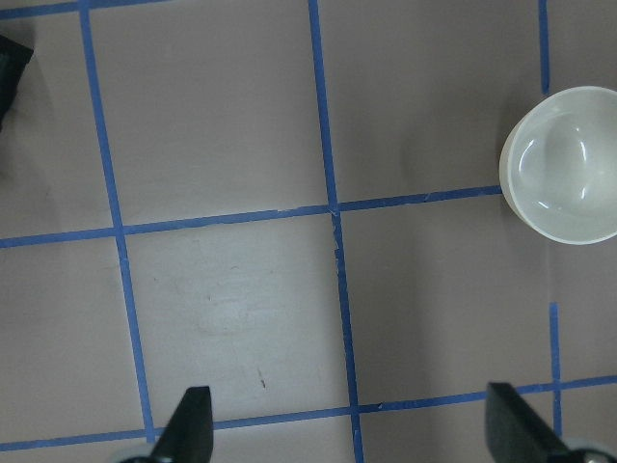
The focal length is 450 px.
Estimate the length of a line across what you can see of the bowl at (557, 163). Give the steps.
Real span ≈ 14.0 cm
Opposite edges: (558, 93), (558, 240)
Span in the image = 240 − 93 = 147 px
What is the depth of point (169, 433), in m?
0.116
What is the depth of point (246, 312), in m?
0.507
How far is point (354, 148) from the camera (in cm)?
48.8
